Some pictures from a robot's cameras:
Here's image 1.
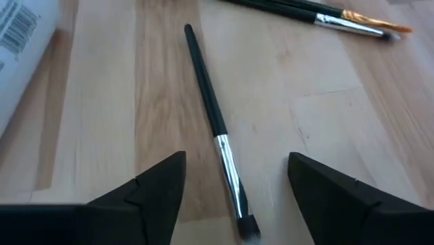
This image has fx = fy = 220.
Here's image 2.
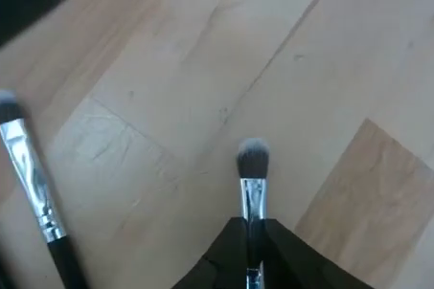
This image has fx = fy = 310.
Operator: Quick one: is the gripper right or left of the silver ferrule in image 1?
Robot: left
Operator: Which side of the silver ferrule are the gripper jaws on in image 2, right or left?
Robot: right
